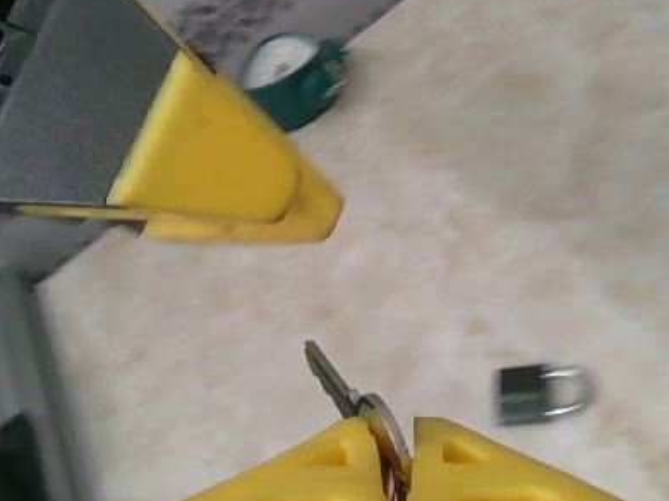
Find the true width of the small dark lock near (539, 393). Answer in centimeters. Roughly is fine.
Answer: 3
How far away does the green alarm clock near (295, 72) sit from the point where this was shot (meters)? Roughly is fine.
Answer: 0.60
